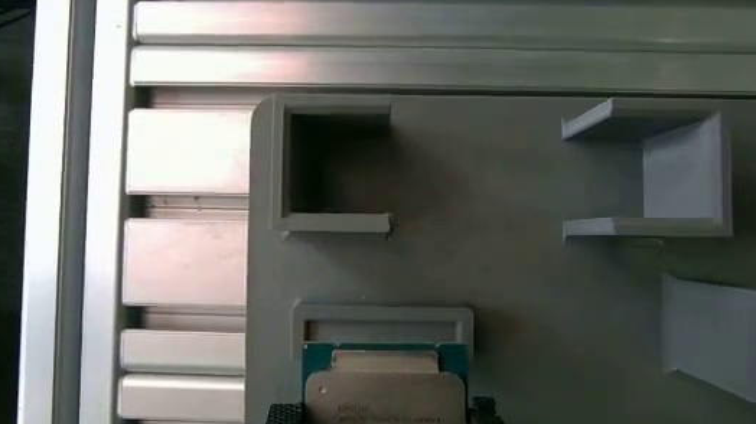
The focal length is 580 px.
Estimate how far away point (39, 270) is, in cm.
20.6
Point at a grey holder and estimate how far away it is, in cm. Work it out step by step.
Position in the image: (681, 140)
Edges: (647, 100), (647, 235)
Size in pixels = 235 - 100 = 135 px
True size ≈ 3.8 cm
Distance from the camera = focal length · true size / size in pixels = 580 · 3.8 / 135 = 16.3 cm
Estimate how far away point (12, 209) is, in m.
1.078
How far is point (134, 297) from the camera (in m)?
0.205
